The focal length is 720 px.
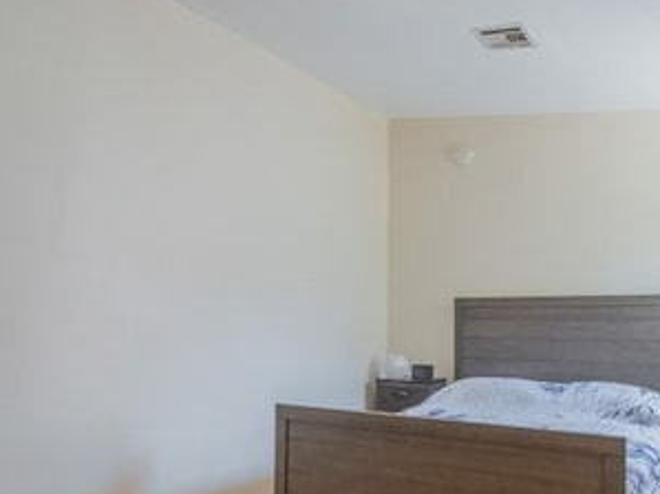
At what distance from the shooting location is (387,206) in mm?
5058

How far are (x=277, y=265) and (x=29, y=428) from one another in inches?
64.5

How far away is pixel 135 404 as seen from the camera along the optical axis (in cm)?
296

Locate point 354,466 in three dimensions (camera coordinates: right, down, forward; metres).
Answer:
(0.10, 0.89, 2.83)

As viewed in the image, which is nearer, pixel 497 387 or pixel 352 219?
pixel 497 387

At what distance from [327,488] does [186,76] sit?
6.27 feet

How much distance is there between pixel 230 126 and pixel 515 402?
203 cm

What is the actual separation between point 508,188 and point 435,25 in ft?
5.49

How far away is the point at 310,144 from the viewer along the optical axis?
422cm

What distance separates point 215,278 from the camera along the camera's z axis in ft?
11.2

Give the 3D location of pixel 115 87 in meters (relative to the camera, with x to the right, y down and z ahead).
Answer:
(-0.85, -0.63, 3.00)

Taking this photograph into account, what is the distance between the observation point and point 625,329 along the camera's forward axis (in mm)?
4210

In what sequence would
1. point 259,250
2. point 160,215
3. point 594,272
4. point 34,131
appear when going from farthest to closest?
point 594,272, point 259,250, point 160,215, point 34,131

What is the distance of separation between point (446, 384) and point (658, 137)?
6.43 ft

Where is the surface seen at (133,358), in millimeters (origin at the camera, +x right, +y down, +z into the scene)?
(-808, 465, 2972)

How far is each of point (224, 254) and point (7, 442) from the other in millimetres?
1345

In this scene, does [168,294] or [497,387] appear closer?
[168,294]

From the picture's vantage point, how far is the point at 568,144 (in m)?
4.56

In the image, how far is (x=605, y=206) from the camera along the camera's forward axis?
4.42 metres

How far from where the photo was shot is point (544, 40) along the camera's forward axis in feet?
11.2

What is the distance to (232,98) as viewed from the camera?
360 cm

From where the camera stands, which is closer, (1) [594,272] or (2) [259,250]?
(2) [259,250]

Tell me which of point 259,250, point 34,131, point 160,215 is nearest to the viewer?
point 34,131
